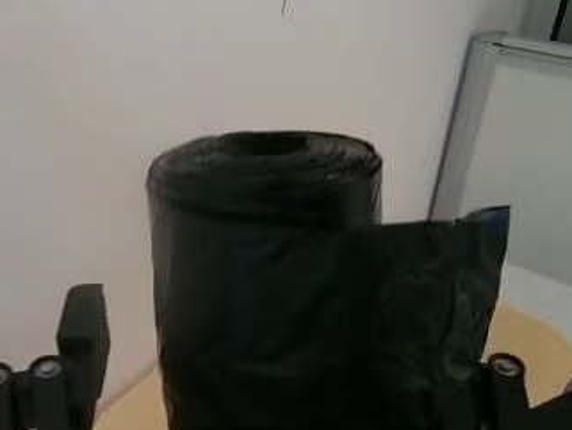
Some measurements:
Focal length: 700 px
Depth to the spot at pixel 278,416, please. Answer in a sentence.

The z-distance from the camera to the spot at pixel 278,416 is 132 mm.

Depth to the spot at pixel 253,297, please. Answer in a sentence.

The z-distance from the camera to the spot at pixel 253,297 is 122 mm.

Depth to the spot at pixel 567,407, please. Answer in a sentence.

The z-distance from the camera to the spot at pixel 567,407 is 202 mm.

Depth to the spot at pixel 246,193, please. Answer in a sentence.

The z-distance from the camera to the spot at pixel 246,193 is 119 mm.

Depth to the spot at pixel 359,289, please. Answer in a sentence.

The z-distance from the camera to the spot at pixel 359,289 is 121 mm.

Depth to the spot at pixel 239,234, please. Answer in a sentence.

The z-distance from the camera to the spot at pixel 239,234 is 119 mm.

